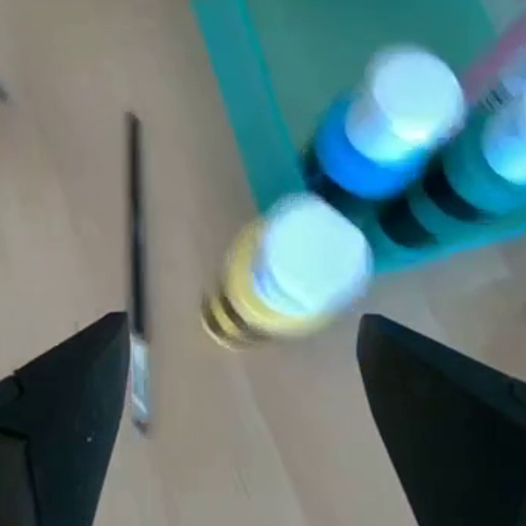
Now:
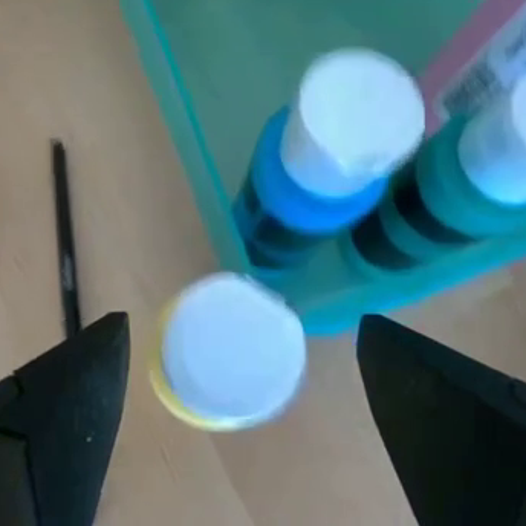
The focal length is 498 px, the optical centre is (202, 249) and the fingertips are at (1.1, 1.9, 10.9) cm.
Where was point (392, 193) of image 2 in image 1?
[420, 179]
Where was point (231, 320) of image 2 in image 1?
[318, 231]
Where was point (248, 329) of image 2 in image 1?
[330, 240]
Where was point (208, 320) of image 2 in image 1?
[299, 235]
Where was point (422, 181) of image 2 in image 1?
[448, 166]
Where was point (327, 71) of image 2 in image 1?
[394, 61]
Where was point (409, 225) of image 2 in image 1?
[433, 203]
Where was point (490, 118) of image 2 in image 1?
[507, 115]
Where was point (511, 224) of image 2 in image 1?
[515, 202]
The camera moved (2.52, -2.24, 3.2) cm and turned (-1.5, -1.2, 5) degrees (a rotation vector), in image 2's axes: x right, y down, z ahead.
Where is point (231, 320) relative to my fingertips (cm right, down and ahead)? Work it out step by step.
Same point in image 1: (318, 231)
Lens distortion: small
Corrected for the turn = (318, 231) rotated by (1.5, 1.2, -5) degrees = (327, 207)
Disparity in y = 207 − 320 = -113 px
Pixels from centre = 207 − 249 = -42 px
Depth = (focal length × move down − pixels from centre × move ahead) / disparity = (498 × (-2.24) − (-42) × 3.2) / (-113) = (-1115.52 − (-134.4)) / (-113) = -981.12 / (-113) = 8.7 cm
Right of the camera = (x − centre x) × depth / focal length = (231 − 202) × 8.7 / 498 = 0.5 cm
Down from the camera = (y − centre y) × depth / focal length = (320 − 249) × 8.7 / 498 = 1.2 cm
From the fingertips = (right, down, depth) − fingertips = (0.5, 1.2, 8.7) − (1.1, 1.9, 10.9) = (-0.6, -0.7, -2.2) cm
Between the fingers? maybe
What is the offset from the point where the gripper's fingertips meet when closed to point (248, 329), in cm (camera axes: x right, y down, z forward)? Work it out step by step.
Same point in image 1: (330, 240)
Lens distortion: small
Corrected for the turn = (330, 240) rotated by (1.5, 1.2, -5) degrees = (339, 215)
Disparity in y = 215 − 329 = -114 px
Pixels from centre = 215 − 249 = -34 px
Depth = (focal length × move down − pixels from centre × move ahead) / disparity = (498 × (-2.24) − (-34) × 3.2) / (-114) = (-1115.52 − (-108.8)) / (-114) = -1006.72 / (-114) = 8.8 cm
Right of the camera = (x − centre x) × depth / focal length = (248 − 202) × 8.8 / 498 = 0.8 cm
Down from the camera = (y − centre y) × depth / focal length = (329 − 249) × 8.8 / 498 = 1.4 cm
From the fingertips = (right, down, depth) − fingertips = (0.8, 1.4, 8.8) − (1.1, 1.9, 10.9) = (-0.3, -0.5, -2.1) cm
Between the fingers? maybe
